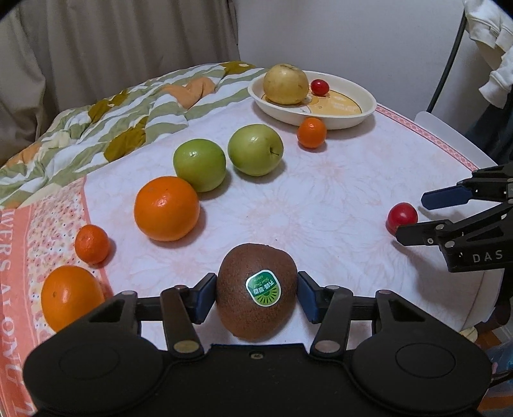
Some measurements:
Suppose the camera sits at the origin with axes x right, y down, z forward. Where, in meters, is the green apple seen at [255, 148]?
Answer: -0.001, -0.070, 0.214
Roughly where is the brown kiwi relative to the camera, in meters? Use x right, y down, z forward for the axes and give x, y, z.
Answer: -0.008, 0.051, 0.128
